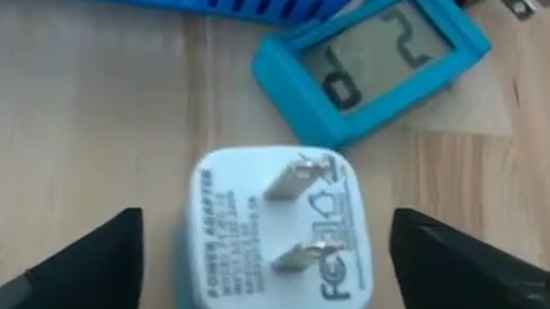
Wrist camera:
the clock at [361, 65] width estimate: 0.032 m
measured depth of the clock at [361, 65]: 0.140 m
